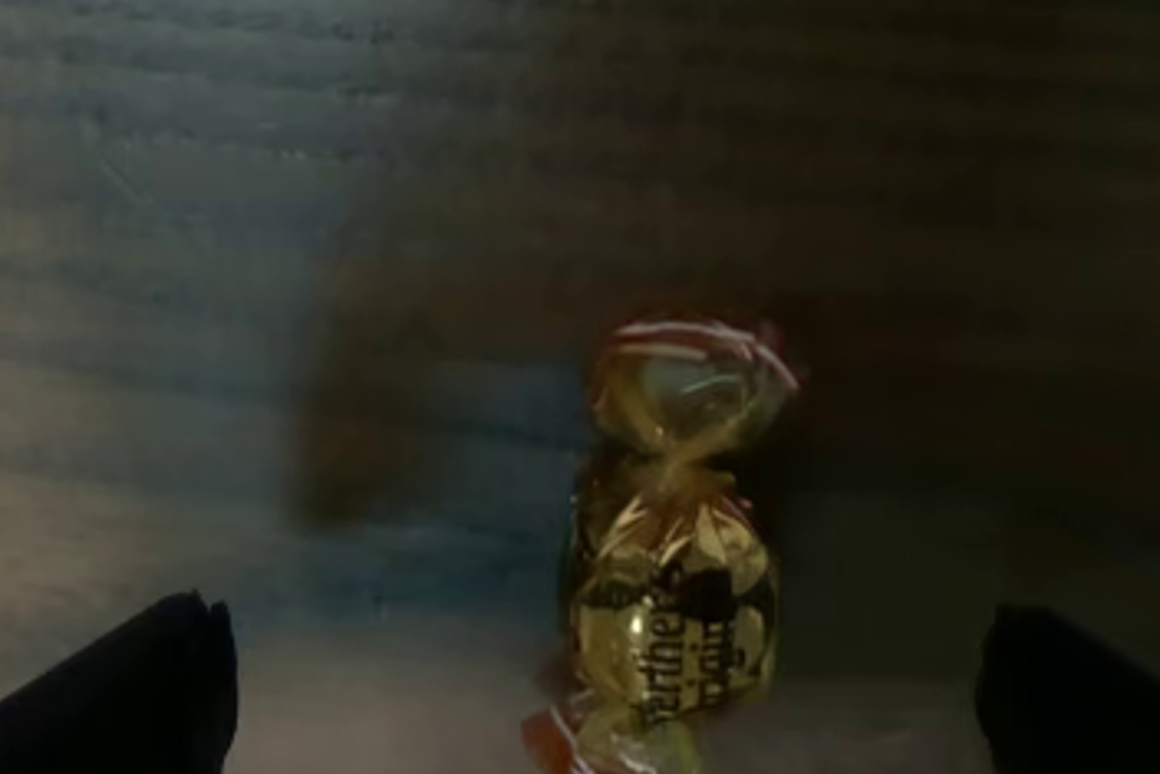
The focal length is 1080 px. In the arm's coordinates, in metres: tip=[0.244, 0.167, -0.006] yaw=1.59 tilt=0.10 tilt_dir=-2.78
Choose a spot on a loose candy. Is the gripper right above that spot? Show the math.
Loose candy: pixel (667, 581)
Spot straight below the gripper: (624, 608)
Offset right in the picture ≈ 0.004 m
Offset up in the picture ≈ 0.004 m
Picture right, in the arm's axes = (cos(yaw), sin(yaw)) = (cos(1.59), sin(1.59)) = (-0.019, 1.000)
Picture up, in the arm's axes = (-sin(yaw), cos(yaw)) = (-1.000, -0.019)
Move = offset right * picture right + offset up * picture up = 0.004 * (-0.019, 1.000) + 0.004 * (-1.000, -0.019) = (-0.004, 0.004) m
New position = tip + move = (0.244, 0.167) + (-0.004, 0.004) = (0.240, 0.171) m
Distance to move = sqrt((-0.004)^2 + 0.004^2) = 0.006 m
Lined up (within 0.02 m)? 0.006 < 0.02, so yes
